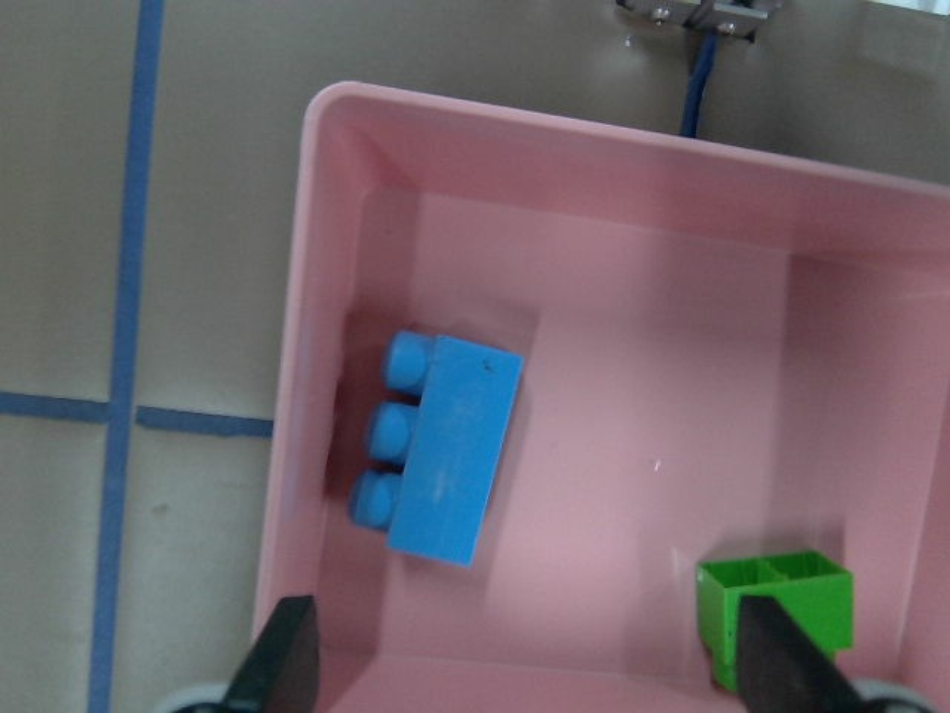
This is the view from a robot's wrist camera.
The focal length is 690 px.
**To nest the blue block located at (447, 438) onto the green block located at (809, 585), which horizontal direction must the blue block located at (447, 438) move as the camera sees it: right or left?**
right

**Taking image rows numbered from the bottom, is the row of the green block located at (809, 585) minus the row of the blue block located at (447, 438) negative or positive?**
negative

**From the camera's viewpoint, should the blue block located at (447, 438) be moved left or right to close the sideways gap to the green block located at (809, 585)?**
right

